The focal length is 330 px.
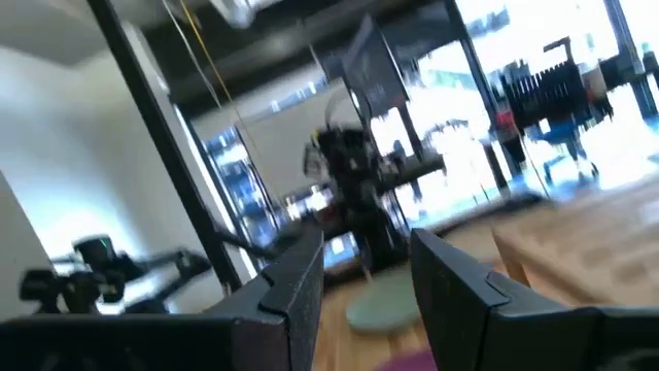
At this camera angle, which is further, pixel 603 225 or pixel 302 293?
pixel 603 225

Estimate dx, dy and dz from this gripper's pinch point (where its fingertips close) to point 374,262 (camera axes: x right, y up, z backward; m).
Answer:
(0.079, -0.157, -0.667)

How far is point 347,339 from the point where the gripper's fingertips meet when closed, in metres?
0.508

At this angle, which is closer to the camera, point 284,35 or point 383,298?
point 383,298

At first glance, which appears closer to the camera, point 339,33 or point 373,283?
point 373,283

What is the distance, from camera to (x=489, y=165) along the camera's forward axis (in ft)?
10.938

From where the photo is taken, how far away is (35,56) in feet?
8.631

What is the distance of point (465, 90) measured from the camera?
3.292 metres

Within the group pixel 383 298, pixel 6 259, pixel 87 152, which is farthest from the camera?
pixel 87 152

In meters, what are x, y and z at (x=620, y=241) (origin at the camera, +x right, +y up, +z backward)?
(0.185, -0.036, -0.215)

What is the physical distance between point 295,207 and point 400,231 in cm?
288.0

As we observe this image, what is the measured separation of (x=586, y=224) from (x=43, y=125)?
333.8cm

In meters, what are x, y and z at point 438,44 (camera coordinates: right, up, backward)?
(1.014, 1.406, -3.294)

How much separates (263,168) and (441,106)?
1972 millimetres

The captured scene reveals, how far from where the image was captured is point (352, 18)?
10.882 ft

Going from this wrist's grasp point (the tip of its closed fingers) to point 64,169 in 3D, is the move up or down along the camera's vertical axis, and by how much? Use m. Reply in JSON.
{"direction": "up", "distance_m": 0.150}

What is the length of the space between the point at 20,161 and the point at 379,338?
9.477ft

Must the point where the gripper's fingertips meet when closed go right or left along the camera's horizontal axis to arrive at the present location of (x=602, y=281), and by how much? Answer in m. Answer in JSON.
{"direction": "right", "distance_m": 0.141}

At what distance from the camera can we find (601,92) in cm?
302.7

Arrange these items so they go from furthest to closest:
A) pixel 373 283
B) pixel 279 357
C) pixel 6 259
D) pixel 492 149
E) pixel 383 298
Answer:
pixel 492 149 > pixel 6 259 > pixel 373 283 > pixel 383 298 > pixel 279 357

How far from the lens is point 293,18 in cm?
335.0

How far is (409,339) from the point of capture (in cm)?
48.9

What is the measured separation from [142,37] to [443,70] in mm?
3072

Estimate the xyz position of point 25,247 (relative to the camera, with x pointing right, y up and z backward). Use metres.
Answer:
(-2.116, -0.416, -2.250)

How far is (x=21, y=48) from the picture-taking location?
252.7cm

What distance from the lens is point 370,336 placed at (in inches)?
21.23

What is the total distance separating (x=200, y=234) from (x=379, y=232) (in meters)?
0.421
